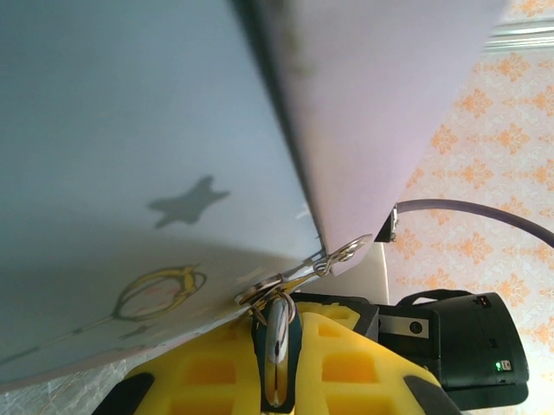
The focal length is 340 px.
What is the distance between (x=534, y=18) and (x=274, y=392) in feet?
2.700

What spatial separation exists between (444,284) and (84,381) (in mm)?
636

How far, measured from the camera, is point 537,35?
0.633 m

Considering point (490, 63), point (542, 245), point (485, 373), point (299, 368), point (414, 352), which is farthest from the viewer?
point (490, 63)

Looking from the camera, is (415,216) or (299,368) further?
(415,216)

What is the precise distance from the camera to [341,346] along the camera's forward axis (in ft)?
0.241

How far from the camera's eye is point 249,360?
0.069 meters

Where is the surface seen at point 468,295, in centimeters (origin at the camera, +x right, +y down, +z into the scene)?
(14.2, 6.3, 24.4)

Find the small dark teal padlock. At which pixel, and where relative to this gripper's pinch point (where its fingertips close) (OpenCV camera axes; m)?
(277, 354), offset (0.000, -0.005, -0.026)

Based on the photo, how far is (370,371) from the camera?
68 millimetres

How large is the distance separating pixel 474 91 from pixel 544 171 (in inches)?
7.88

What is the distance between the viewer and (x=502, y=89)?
659 millimetres

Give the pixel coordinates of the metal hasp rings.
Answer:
(345, 251)

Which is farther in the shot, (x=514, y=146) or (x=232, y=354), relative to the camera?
(x=514, y=146)

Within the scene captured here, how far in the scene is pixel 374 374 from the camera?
0.218 ft

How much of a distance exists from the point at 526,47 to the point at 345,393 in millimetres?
836

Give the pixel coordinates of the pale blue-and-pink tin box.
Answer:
[131, 130]

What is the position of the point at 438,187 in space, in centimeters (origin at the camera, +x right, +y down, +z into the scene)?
(32.7, -4.2, 66.8)

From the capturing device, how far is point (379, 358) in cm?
6.9

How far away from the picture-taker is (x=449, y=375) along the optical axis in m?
0.207
